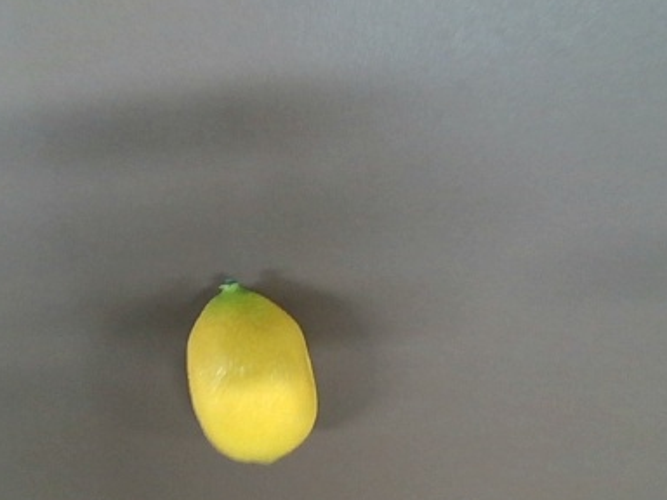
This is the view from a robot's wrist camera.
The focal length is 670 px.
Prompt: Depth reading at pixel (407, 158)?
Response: 33.7 cm

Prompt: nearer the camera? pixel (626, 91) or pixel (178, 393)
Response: pixel (626, 91)

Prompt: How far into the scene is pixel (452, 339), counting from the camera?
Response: 36.4 cm

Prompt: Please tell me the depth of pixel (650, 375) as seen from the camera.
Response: 36.6 cm

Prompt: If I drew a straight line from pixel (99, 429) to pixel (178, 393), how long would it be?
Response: 5.6 cm

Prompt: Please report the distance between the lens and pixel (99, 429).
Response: 38.9 cm

